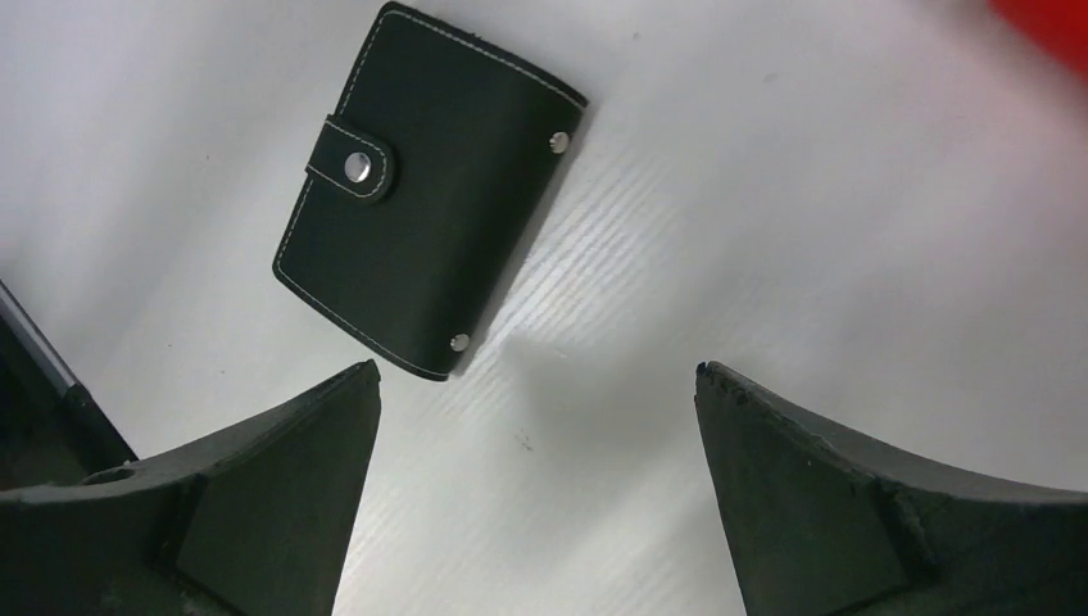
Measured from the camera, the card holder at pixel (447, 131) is 17.2cm away.
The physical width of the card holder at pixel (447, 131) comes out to 7.5cm.
